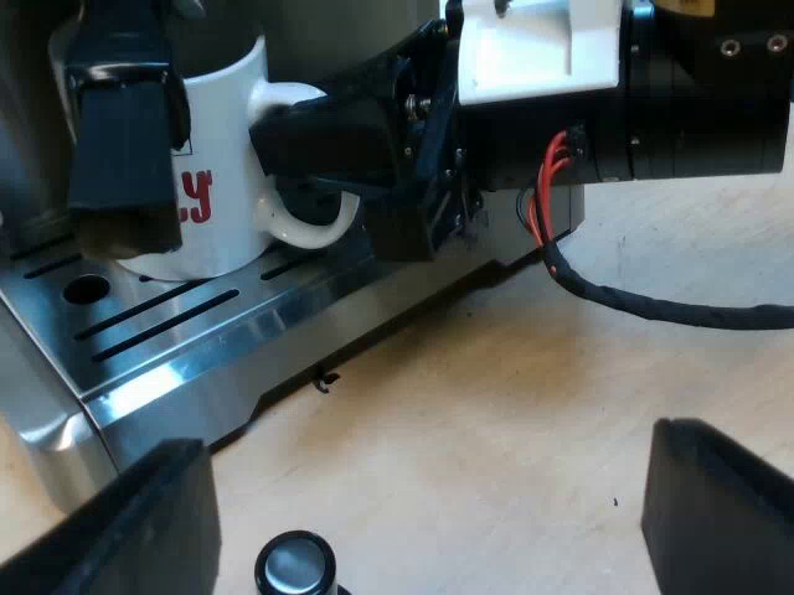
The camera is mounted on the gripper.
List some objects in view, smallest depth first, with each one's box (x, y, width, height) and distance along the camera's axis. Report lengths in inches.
- black cylindrical object: [464, 0, 330, 190], 9.0 in
- black cylindrical object: [254, 531, 96, 64], 9.0 in
- silver espresso machine: [0, 0, 532, 511], 11.6 in

